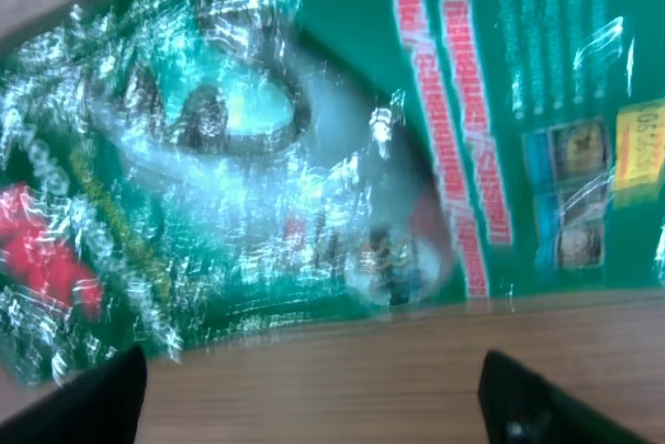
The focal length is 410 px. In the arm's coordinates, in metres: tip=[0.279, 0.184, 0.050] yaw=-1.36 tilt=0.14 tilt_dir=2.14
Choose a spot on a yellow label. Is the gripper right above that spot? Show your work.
Yellow label: at (644, 118)
Where the gripper would land: (334, 254)
Gap right in the image ~ 0.077 m
Gap up in the image ~ 0.050 m
Image right, in the arm's axes = (cos(yaw), sin(yaw)) = (cos(-1.36), sin(-1.36)) = (0.209, -0.978)
Image up, in the arm's axes = (-sin(yaw), cos(yaw)) = (0.978, 0.209)
Move = gap right * image right + gap up * image up = 0.077 * (0.209, -0.978) + 0.050 * (0.978, 0.209) = (0.065, -0.065) m
Target = tip + move = (0.279, 0.184) + (0.065, -0.065) = (0.344, 0.119) m
Length of the move = sqrt(0.065**2 + (-0.065)**2) = 0.092 m
Lined up (within 0.02 m)? 0.092 >= 0.02, so no
